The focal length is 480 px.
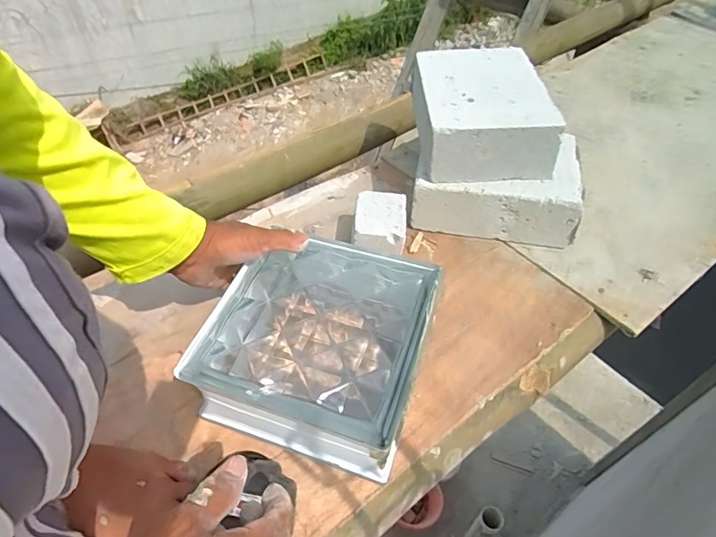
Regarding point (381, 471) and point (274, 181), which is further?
point (274, 181)

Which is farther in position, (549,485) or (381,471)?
(549,485)

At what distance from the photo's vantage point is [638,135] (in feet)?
2.485

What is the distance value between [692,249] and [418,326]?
0.403m

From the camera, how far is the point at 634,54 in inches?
36.22

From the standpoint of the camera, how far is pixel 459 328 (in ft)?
1.740

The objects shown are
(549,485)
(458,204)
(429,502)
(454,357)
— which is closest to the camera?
(454,357)

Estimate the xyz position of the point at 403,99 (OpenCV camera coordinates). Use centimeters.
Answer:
(7.7, -29.4, 83.9)

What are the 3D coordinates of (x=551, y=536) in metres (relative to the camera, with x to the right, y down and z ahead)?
(0.785, 1.095, 1.995)

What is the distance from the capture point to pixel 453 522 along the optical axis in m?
2.168

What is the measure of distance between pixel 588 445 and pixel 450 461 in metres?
2.313

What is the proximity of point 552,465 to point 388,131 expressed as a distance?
2.056 meters

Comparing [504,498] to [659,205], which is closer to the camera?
[659,205]

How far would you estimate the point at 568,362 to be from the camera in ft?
1.732

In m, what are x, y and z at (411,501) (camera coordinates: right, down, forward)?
(0.048, 0.215, 0.445)

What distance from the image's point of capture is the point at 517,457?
7.737ft

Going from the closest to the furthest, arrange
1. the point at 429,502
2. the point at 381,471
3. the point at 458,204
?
the point at 381,471 < the point at 458,204 < the point at 429,502

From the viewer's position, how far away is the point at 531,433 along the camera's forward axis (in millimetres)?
2407

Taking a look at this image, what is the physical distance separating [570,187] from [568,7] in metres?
0.885

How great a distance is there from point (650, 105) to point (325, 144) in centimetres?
54.1

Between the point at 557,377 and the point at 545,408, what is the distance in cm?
214.3

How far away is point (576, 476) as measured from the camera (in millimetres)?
2252

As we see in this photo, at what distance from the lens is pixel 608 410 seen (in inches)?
97.74
